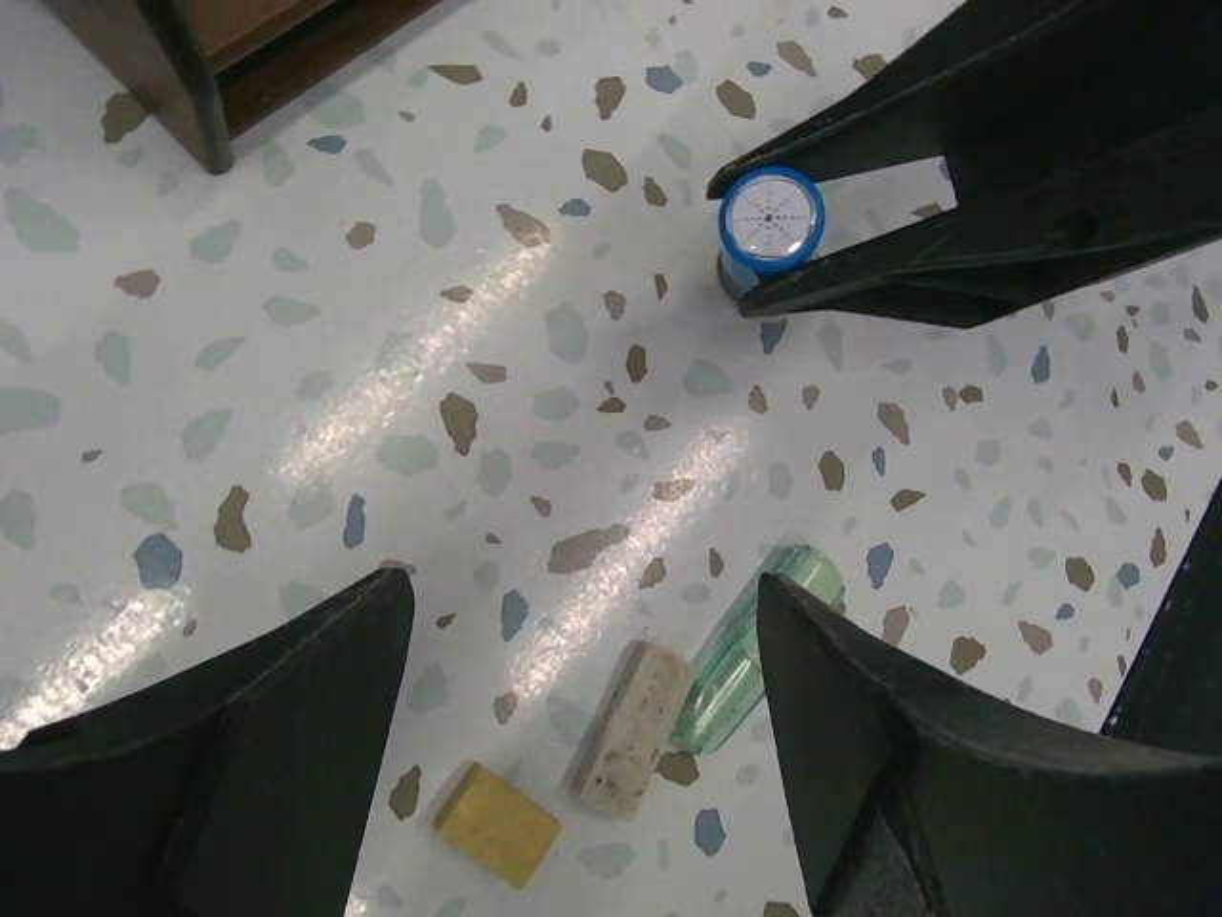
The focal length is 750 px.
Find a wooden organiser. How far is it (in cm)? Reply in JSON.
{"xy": [210, 65], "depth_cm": 18.8}
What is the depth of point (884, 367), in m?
0.31
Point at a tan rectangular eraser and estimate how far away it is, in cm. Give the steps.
Position in the image: (499, 826)
Endpoints: (453, 794), (543, 859)
Size in the image = √((543 − 453)² + (859 − 794)²) = 111 px
True size ≈ 3.4 cm
Distance = focal length × true size / size in the image = 750 × 3.4 / 111 = 23.0 cm
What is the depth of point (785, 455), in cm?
29.0
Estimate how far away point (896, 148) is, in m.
0.19
